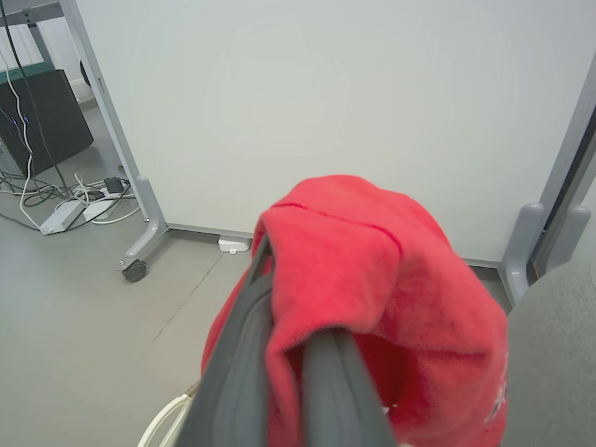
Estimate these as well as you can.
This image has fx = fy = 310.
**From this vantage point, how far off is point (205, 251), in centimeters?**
The camera is 93.1cm from point (205, 251).

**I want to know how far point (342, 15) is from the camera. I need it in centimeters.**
I'd say 50.8cm.

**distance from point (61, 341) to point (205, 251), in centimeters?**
Straight line: 41.7cm.

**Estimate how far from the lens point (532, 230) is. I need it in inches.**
That's 24.9in.

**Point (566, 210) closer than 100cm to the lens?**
Yep.

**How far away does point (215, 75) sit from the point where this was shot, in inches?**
Maybe 24.6in.

